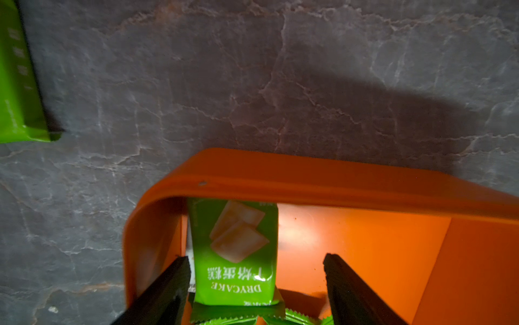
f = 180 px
<question>how far to the green packet @ column 233, row 227 from gripper tips in each direction
Use cm.</question>
<answer>Left: 1.2 cm / up: 2.0 cm / forward: 0.5 cm</answer>
